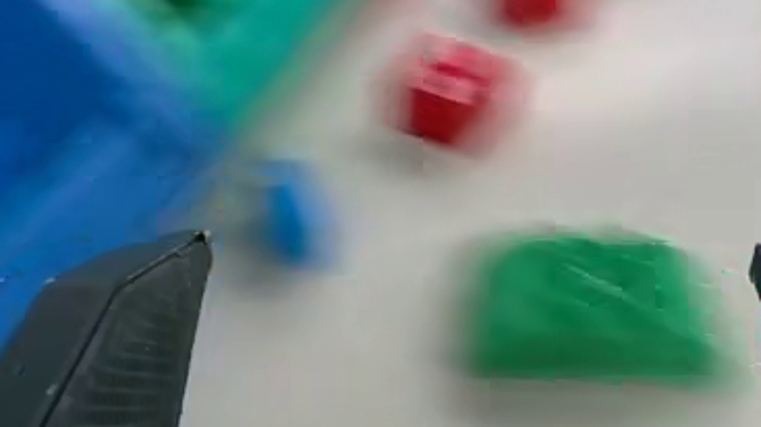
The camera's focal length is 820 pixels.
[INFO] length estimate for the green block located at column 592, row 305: 61 mm
